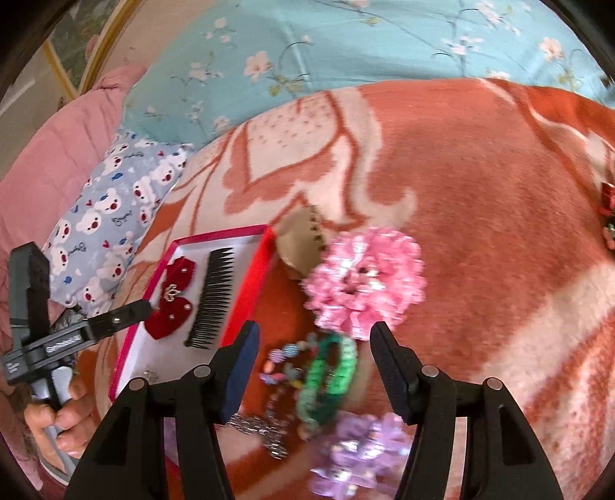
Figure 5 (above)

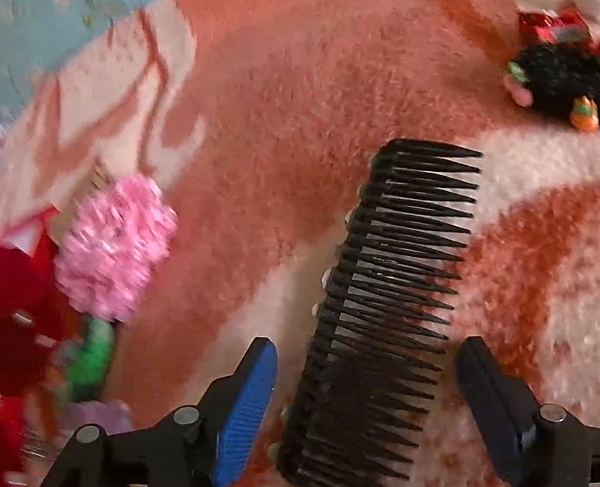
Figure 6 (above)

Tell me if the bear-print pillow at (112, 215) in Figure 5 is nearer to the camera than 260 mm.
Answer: No.
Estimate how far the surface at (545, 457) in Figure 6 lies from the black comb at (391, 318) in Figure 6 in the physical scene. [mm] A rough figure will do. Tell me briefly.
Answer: I'd say 71 mm.
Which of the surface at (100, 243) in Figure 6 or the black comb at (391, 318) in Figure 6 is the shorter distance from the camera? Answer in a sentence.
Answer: The nearer one is the black comb at (391, 318) in Figure 6.
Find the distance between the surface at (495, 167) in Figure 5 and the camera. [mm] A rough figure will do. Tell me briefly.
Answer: Close to 182 mm.
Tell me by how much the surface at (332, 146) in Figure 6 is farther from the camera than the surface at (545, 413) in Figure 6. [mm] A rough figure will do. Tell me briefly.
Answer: By about 119 mm.
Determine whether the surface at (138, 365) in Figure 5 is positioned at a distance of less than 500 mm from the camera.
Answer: Yes.
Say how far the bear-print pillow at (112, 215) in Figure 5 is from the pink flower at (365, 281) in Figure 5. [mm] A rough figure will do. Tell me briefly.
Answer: About 579 mm apart.
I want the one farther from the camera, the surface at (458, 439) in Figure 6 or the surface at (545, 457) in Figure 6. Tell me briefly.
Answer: The farther one is the surface at (458, 439) in Figure 6.
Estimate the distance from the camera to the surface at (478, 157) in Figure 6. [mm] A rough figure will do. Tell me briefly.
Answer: Depth: 135 mm.
